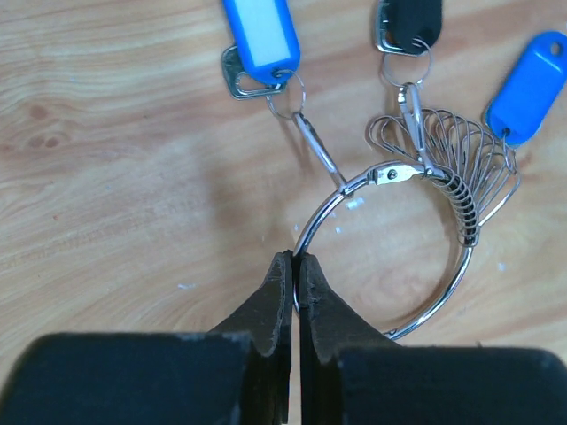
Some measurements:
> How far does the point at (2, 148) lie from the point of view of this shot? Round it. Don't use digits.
fourteen centimetres
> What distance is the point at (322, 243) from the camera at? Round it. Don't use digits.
sixteen centimetres
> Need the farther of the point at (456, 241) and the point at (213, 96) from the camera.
the point at (456, 241)
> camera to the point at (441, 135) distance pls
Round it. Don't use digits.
sixteen centimetres
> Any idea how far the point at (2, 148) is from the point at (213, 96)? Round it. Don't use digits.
eight centimetres
